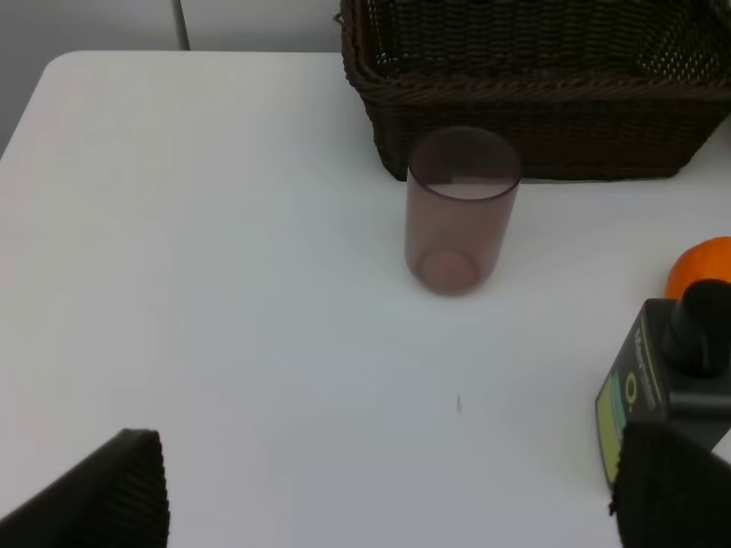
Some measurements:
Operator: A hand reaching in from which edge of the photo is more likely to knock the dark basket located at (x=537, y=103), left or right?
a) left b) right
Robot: b
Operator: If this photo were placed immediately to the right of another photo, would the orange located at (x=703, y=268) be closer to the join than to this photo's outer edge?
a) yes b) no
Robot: b
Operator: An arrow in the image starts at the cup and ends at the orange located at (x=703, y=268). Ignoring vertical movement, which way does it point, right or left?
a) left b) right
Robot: b
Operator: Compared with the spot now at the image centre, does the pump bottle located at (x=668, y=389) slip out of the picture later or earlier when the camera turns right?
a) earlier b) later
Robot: b
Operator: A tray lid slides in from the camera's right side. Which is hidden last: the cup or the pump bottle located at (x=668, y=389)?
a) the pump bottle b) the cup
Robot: b
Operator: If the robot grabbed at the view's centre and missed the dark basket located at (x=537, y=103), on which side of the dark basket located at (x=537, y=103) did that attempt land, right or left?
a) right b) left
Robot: b
